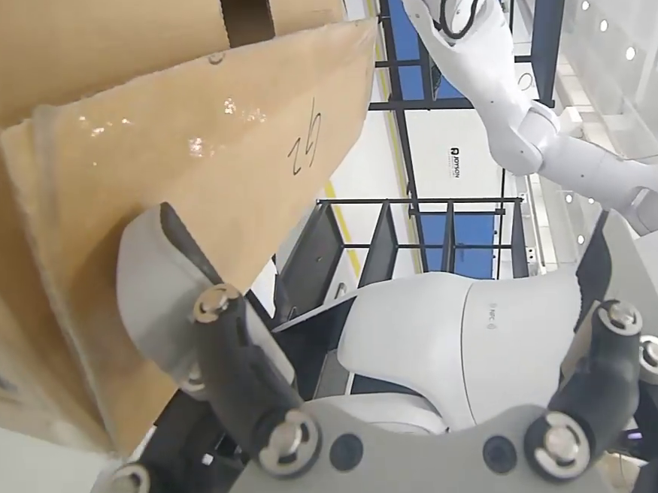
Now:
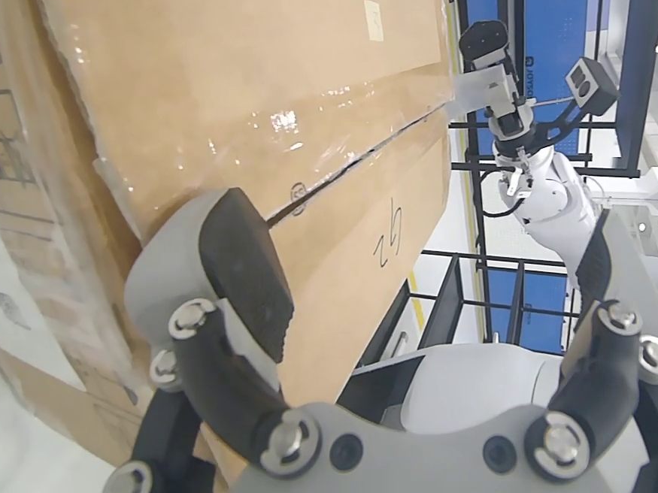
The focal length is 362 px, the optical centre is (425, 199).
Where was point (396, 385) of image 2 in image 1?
[334, 328]
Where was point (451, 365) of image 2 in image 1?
[385, 299]
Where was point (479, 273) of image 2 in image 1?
[412, 219]
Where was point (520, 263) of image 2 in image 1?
[450, 203]
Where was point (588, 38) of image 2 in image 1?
out of view
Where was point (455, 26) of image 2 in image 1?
out of view
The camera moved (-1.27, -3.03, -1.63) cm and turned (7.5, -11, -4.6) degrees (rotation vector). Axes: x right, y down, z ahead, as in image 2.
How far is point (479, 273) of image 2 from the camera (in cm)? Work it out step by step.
Match in image 1: (412, 219)
Lens distortion: small
Corrected for the turn = (412, 219) rotated by (-7.5, 11, 4.6) degrees = (479, 269)
Parallax in y = 269 - 273 = -4 px, too small to triangulate
Depth by eye: about 384.0 cm
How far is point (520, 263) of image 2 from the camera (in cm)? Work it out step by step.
Match in image 1: (450, 203)
Lens distortion: small
Corrected for the turn = (450, 203) rotated by (-7.5, 11, 4.6) degrees = (520, 257)
Parallax in y = 257 - 263 = -6 px, too small to triangulate
Depth by eye: about 177.1 cm
